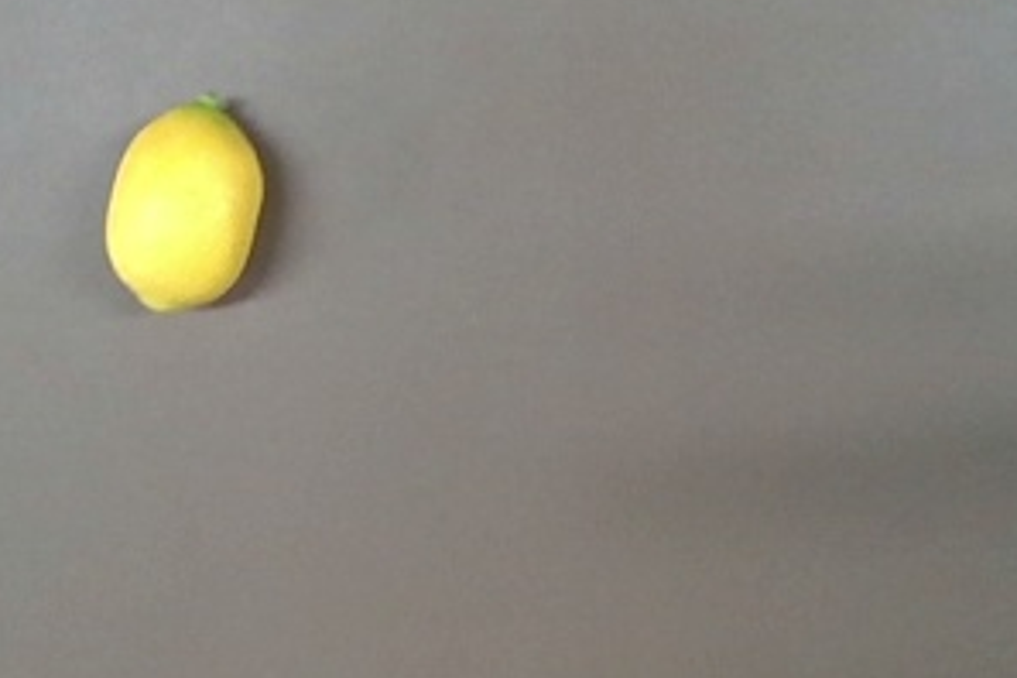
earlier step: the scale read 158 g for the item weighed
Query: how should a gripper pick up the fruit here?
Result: gently, around its middle
Query: Teleop here, how wide is the lemon at (186, 207) so I can set the jaws? A rough figure will do. Say it as you would aloud.
Result: six centimetres
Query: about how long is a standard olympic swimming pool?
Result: 50 metres
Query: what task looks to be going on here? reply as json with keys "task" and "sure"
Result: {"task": "possibly reaching for or picking up the lemon", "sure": false}
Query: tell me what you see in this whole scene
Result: a single yellow lemon with a bit of green at its top sits on a plain grey surface. it's toward the upper left, and the rest of the surface is empty with some soft shadows.
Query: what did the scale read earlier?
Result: the scale read 158 g.
Query: Determine the length of the lemon at (186, 207). A rough figure will do. Say it as you would aloud.
Result: nine centimetres
